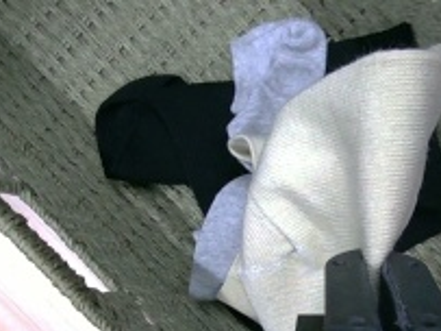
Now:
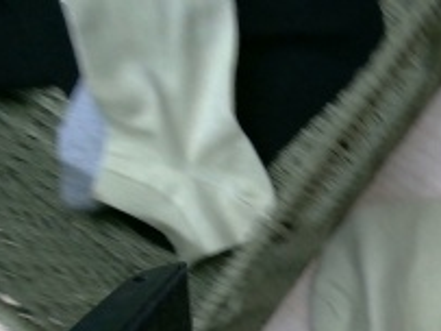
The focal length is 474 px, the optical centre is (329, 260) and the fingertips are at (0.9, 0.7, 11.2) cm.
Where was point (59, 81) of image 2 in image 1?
[192, 185]
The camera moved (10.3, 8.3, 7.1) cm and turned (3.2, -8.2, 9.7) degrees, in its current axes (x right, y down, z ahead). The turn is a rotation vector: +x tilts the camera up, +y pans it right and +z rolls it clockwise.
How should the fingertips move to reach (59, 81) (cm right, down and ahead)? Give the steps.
In image 1: (192, 185)
Lens distortion: small
With the camera's turn undone = (192, 185) rotated by (-3.2, 8.2, -9.7) degrees = (255, 231)
Shift in x = 255 - 59 = 196 px
Pixels from centre = 255 - 329 = -74 px
Depth = (focal length * move right - pixels from centre * move ahead) / shift = (474 * 10.3 - (-74) * 7.1) / 196 = (4882.2 - (-525.4)) / 196 = 5407.6 / 196 = 27.6 cm
Right of the camera ≈ -15.9 cm
Down from the camera ≈ -10.5 cm
From the fingertips = (right, down, depth) - fingertips = (-15.9, -10.5, 27.6) - (0.9, 0.7, 11.2) = (-16.8, -11.2, 16.4) cm
Would the fingertips close on that exact spot? no
